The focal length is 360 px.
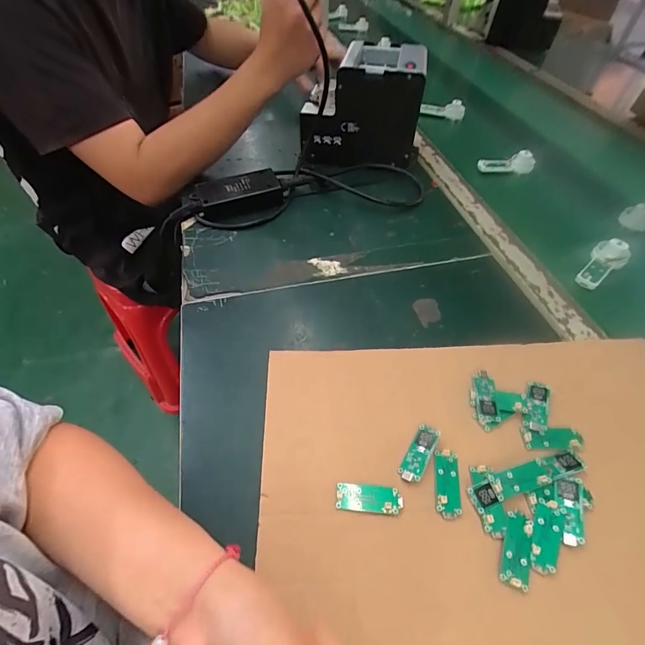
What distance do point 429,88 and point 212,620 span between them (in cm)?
138.7

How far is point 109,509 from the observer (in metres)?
0.25

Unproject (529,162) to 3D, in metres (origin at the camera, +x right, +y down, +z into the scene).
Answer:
(0.350, -0.270, 0.618)

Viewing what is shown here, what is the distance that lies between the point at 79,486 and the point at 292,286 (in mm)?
280

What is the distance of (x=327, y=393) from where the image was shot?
0.34m

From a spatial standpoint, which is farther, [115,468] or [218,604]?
[115,468]

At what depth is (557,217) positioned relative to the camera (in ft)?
3.37

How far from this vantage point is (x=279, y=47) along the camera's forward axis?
1.549 ft

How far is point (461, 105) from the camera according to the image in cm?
73.3

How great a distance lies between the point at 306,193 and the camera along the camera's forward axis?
1.830 ft

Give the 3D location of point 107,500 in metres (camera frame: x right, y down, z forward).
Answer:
(-0.150, 0.123, 0.254)

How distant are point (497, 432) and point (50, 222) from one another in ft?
2.72

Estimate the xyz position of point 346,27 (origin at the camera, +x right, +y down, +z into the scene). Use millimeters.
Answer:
(76, -934, 1155)

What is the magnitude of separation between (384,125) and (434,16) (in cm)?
103.2

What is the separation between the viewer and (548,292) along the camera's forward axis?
0.44m

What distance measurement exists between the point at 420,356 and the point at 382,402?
6.9 centimetres

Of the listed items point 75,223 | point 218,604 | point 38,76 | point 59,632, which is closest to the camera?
point 218,604

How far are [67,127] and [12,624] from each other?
557 millimetres

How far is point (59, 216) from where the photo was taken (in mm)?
676

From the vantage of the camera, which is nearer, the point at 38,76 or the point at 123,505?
the point at 123,505

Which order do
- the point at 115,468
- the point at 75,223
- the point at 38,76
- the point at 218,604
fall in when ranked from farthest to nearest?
the point at 75,223 > the point at 38,76 > the point at 115,468 > the point at 218,604

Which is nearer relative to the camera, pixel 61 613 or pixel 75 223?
pixel 61 613

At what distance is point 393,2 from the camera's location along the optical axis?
4.818ft
